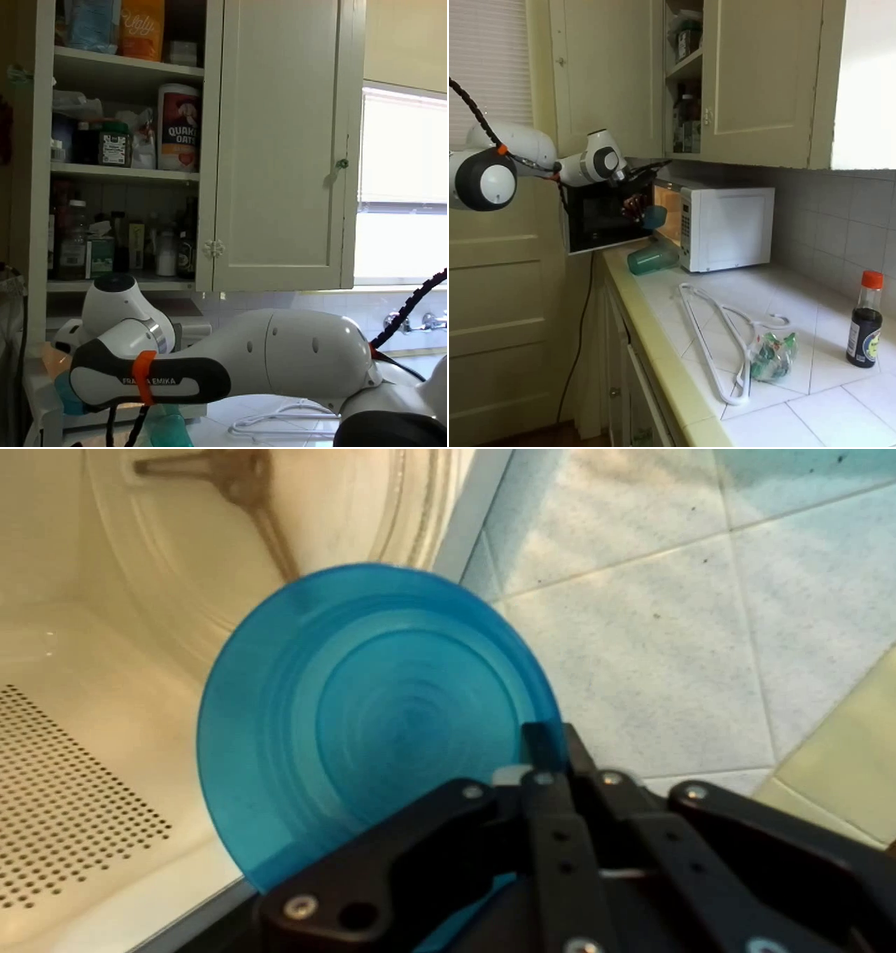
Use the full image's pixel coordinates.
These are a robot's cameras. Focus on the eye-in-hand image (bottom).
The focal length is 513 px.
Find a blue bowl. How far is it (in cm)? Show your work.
Position in the image: (392, 718)
Opposite edges: (199, 776), (509, 626)
Size in the image = √((509 - 199)² + (776 - 626)²) = 344 px
Physical size ≈ 11.1 cm
Depth = focal length · physical size / size in the image = 513 · 11.1 / 344 = 16.6 cm
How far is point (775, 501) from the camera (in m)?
0.212
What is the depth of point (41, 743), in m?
0.285
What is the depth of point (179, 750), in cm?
30.6
